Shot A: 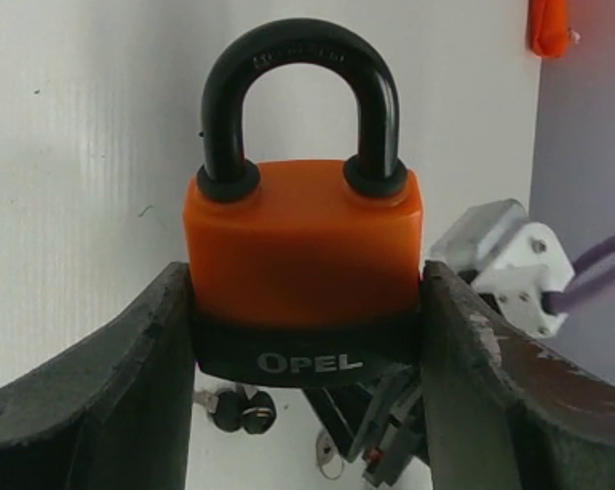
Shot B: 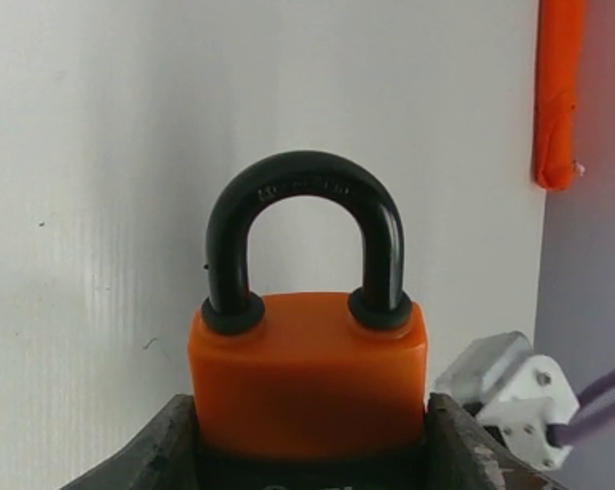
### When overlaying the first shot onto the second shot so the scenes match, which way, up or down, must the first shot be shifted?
Down

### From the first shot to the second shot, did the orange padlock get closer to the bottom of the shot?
Yes

